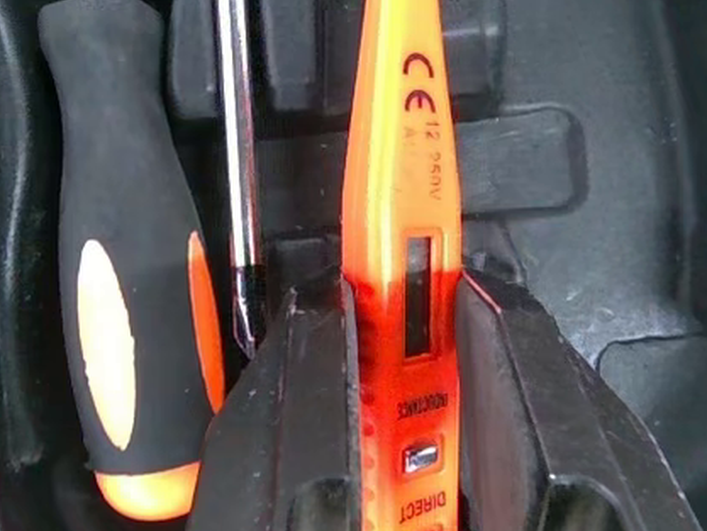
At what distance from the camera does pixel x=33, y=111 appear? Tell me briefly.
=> The z-distance from the camera to pixel x=33, y=111 is 10.5 centimetres.
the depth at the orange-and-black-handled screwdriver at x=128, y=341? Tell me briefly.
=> Relative to the camera, the orange-and-black-handled screwdriver at x=128, y=341 sits at a depth of 10.1 centimetres.
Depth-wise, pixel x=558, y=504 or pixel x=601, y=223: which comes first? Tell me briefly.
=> Checking pixel x=558, y=504 against pixel x=601, y=223, the one with less depth is pixel x=558, y=504.
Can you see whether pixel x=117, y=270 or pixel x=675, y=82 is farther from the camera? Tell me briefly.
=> Of pixel x=117, y=270 and pixel x=675, y=82, the more distant from the viewpoint is pixel x=675, y=82.
